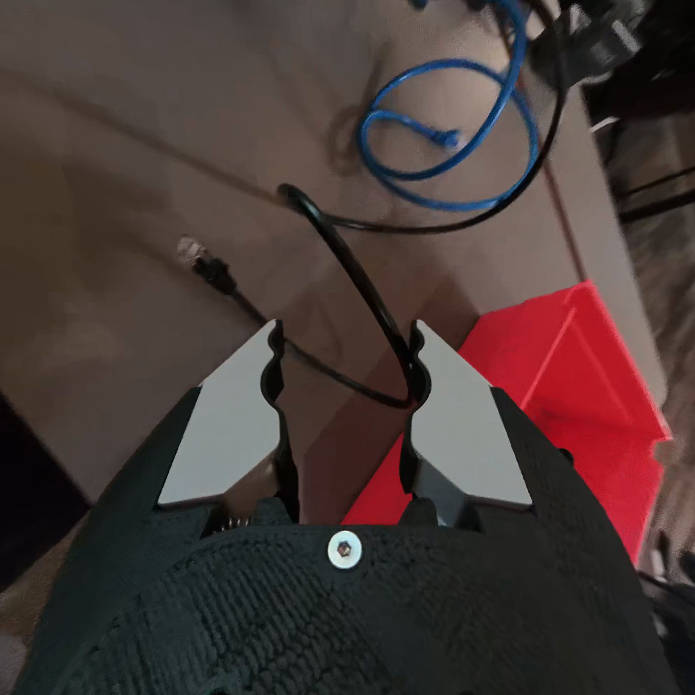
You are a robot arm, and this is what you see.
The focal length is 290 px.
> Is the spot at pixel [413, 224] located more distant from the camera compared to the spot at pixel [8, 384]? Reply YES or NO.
YES
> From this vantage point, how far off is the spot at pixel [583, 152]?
45.2 centimeters
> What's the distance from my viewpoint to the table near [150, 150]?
18.9 centimeters
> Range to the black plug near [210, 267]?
19.7 centimeters
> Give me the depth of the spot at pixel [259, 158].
22.1 centimeters
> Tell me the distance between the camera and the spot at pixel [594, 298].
24.4 centimeters
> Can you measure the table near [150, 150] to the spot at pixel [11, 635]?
88.2 centimeters
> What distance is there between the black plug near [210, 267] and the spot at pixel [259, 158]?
9.6 centimeters
